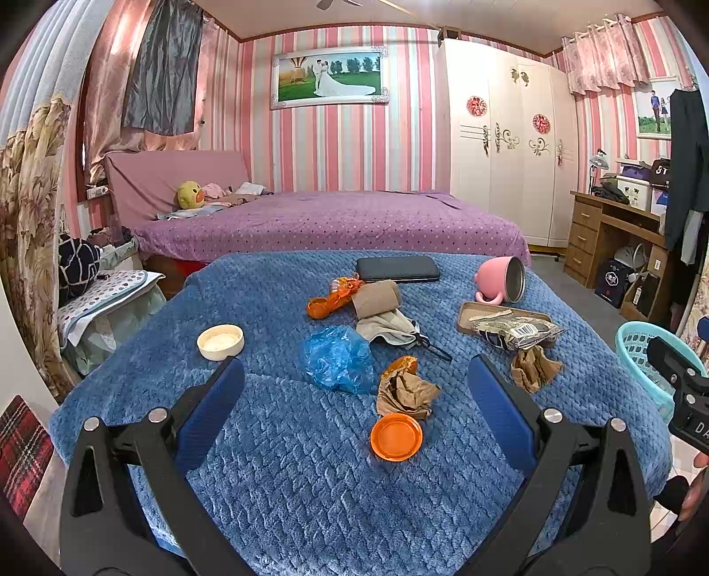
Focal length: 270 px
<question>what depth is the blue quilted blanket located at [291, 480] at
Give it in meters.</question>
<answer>~0.163 meters</answer>
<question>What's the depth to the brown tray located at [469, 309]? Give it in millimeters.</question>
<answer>~395 millimeters</answer>
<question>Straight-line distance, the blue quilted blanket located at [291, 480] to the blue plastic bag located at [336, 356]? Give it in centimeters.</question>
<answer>~11.7 centimeters</answer>
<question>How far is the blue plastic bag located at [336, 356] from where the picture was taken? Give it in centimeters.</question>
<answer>~24.0 centimeters</answer>
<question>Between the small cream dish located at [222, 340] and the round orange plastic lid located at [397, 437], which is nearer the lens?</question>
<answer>the round orange plastic lid</answer>
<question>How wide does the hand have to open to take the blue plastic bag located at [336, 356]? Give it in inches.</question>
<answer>~2.6 inches</answer>
